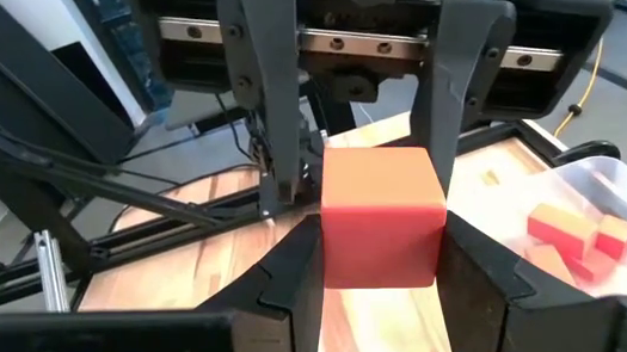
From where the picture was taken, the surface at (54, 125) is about 264 cm away.
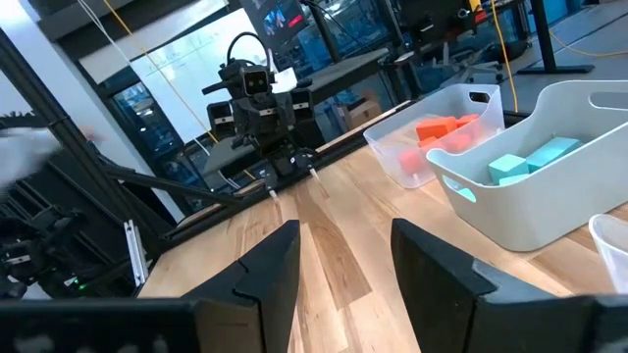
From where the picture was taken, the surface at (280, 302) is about 7 cm away.
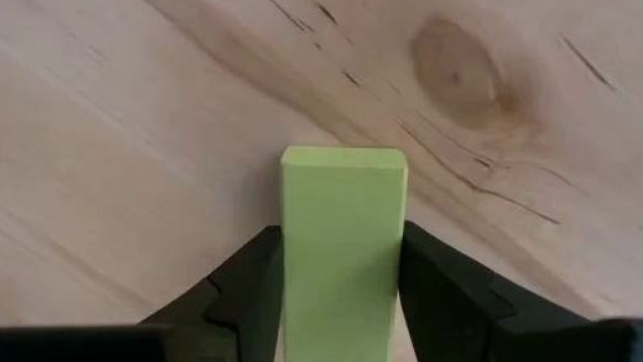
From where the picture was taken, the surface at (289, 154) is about 10 cm away.
